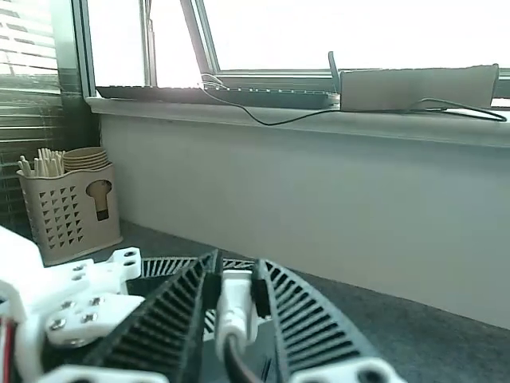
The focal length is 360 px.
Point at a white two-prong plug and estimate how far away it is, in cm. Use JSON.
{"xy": [234, 301], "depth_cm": 11.0}
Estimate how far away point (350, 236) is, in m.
0.572
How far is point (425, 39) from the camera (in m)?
0.541
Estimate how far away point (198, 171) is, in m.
0.692
